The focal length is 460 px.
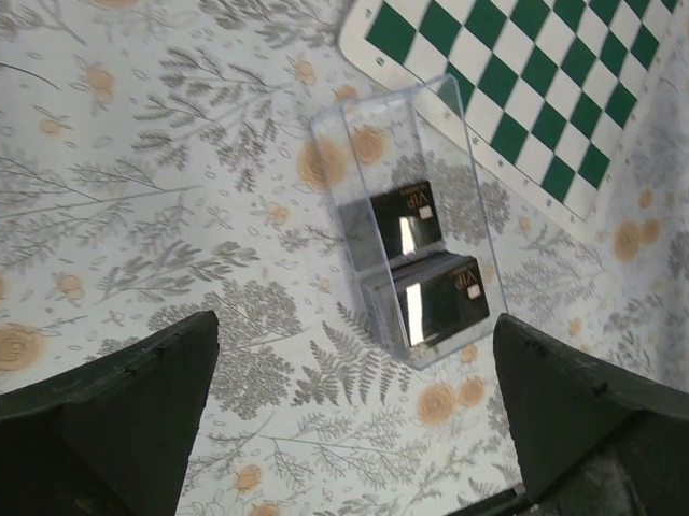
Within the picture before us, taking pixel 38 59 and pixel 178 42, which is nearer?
pixel 38 59

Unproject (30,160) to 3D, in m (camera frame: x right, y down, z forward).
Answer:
(-0.192, -0.060, 0.287)

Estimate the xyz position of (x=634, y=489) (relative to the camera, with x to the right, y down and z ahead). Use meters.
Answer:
(0.045, 0.036, 0.070)

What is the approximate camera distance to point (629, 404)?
0.242 feet

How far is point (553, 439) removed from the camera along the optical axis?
9.9cm

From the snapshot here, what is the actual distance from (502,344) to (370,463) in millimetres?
305

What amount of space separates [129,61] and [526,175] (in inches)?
13.60

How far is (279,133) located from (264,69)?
4.6 centimetres

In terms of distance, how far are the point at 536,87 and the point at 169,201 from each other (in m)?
0.35

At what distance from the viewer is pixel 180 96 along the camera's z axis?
1.038ft

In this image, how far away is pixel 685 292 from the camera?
1.825 feet

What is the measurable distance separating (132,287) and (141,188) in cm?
6.7

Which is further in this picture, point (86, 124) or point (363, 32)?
point (363, 32)

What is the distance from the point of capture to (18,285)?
29.0 centimetres

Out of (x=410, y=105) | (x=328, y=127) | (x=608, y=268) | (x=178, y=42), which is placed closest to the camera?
(x=178, y=42)

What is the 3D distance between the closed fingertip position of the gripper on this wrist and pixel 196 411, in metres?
0.05

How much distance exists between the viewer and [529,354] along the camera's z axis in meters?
0.11

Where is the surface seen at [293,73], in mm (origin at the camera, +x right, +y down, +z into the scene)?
(-38, -137, 345)

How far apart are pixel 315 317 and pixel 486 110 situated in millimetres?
239

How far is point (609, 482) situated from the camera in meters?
0.08

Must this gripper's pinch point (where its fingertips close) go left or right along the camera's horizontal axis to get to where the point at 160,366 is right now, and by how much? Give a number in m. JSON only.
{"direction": "left", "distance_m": 0.044}

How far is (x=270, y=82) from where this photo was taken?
0.34 m

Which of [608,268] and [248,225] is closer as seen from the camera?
[248,225]

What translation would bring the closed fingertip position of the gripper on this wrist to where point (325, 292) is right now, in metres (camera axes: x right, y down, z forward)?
(-0.017, 0.008, 0.220)

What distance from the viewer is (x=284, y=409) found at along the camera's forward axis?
1.193 ft

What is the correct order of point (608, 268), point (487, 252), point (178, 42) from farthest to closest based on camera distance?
point (608, 268) > point (487, 252) > point (178, 42)

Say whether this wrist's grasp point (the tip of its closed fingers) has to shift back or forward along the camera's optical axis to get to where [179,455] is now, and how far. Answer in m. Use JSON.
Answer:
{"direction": "back", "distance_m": 0.031}
